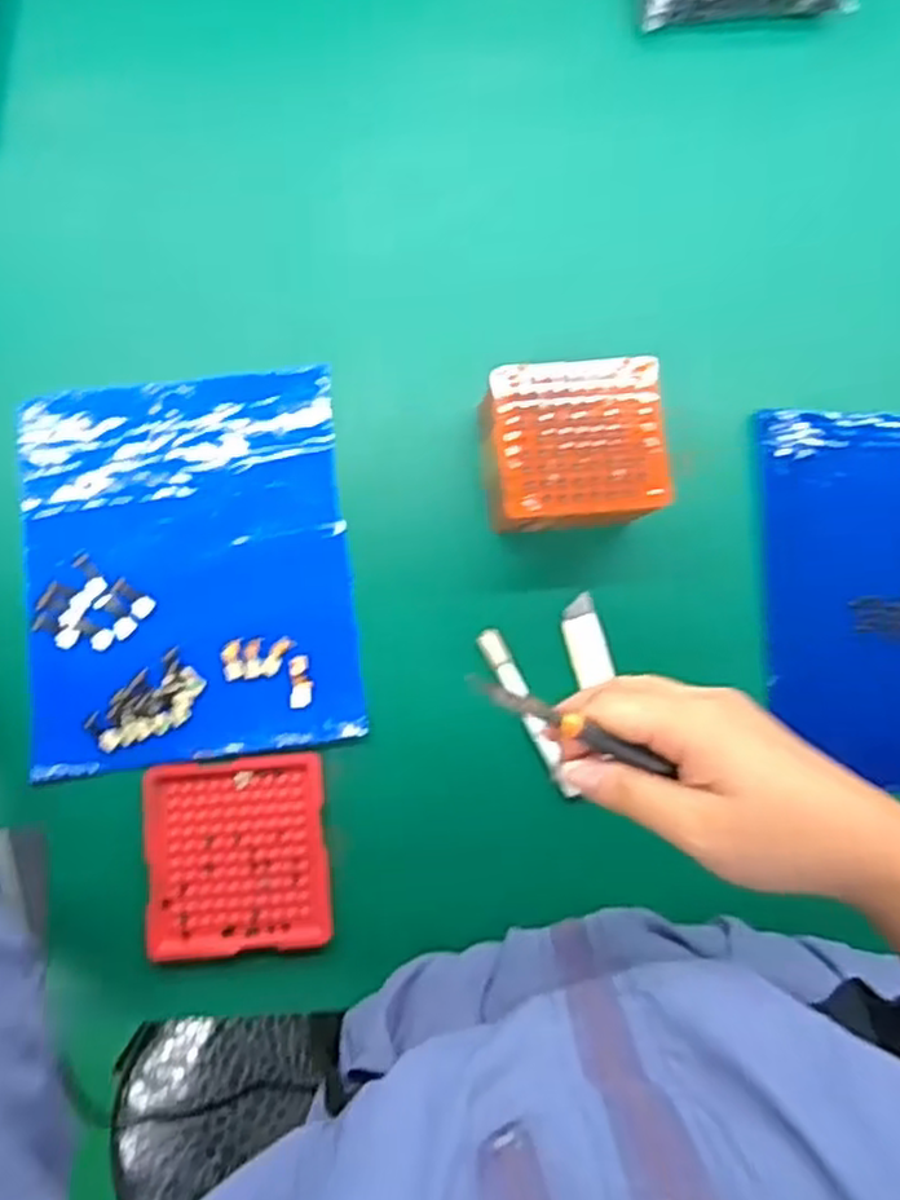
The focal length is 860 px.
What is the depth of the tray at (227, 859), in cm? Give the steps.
Endpoints: (237, 759), (237, 958)
Actual size ≈ 11.2 cm
Size in the image = 958 - 759 = 199 px
Distance from the camera = focal length × actual size / size in the image = 860 × 11.2 / 199 = 48.4 cm
